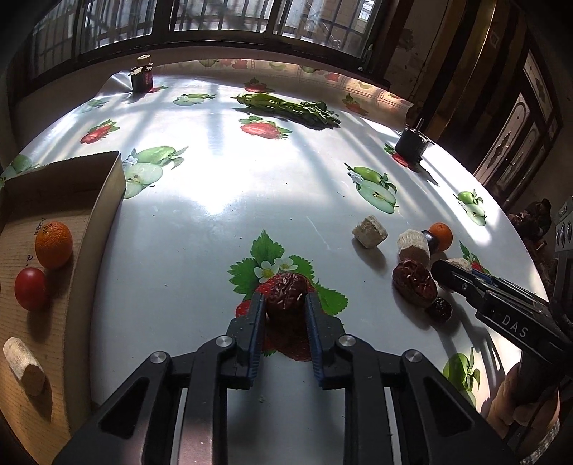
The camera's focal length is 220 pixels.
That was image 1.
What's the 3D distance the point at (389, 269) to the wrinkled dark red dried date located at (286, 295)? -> About 10.1 centimetres
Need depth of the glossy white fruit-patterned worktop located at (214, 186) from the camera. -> About 18.3 centimetres
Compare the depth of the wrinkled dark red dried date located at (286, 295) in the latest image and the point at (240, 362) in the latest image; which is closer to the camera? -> The point at (240, 362) in the latest image
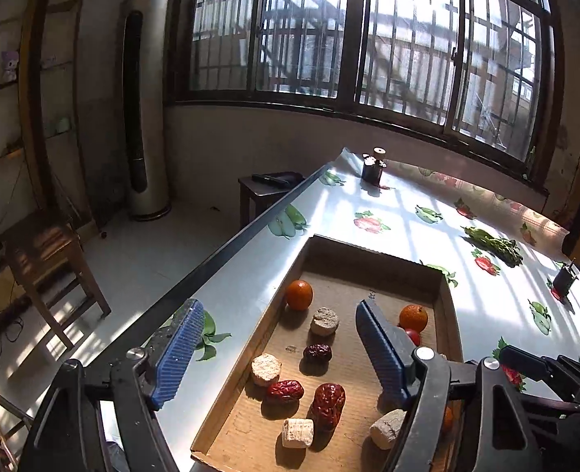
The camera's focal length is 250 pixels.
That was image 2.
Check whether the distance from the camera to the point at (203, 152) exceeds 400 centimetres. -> No
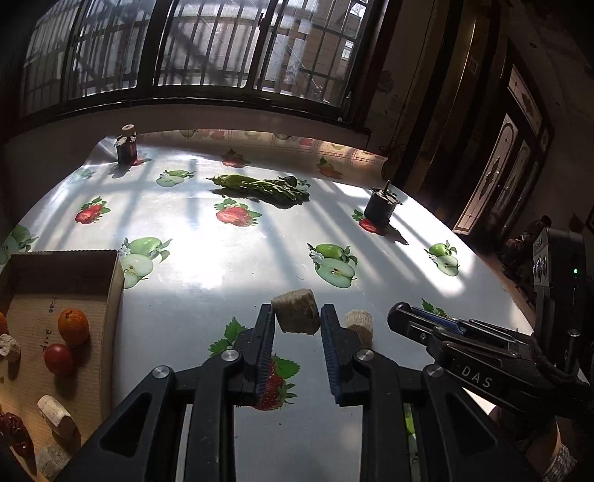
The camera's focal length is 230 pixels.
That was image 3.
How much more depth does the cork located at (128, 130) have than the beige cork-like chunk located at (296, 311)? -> About 28.0 centimetres
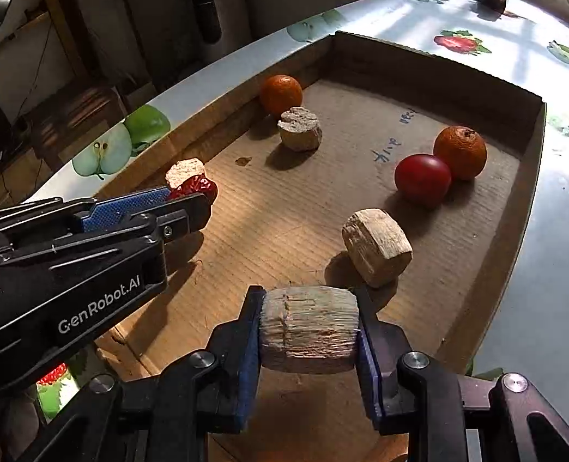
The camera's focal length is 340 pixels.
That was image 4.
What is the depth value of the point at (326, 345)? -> About 9.5 centimetres
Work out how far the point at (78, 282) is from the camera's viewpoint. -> About 7.9 centimetres
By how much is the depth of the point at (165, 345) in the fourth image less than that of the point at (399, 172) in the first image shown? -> 14.9 centimetres
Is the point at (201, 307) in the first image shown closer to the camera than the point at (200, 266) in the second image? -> Yes
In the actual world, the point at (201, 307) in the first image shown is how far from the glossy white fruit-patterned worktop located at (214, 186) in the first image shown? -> About 11.0 centimetres
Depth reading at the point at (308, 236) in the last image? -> About 18.2 centimetres
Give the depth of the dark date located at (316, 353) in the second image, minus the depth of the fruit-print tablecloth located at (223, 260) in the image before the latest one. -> -5.9 centimetres
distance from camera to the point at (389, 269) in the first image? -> About 17.1 centimetres
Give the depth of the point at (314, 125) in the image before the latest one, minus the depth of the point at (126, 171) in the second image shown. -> -35.0 centimetres
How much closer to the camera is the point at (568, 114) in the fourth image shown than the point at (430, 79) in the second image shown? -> 81.5 centimetres
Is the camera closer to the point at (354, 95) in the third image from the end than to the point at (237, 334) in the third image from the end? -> No
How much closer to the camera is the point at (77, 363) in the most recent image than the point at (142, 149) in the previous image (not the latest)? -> 34.0 centimetres
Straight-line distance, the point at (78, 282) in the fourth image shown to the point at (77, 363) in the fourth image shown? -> About 11.2 centimetres
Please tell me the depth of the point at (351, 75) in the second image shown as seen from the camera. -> About 119.6 centimetres
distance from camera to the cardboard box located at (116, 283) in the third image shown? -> About 17.3 centimetres
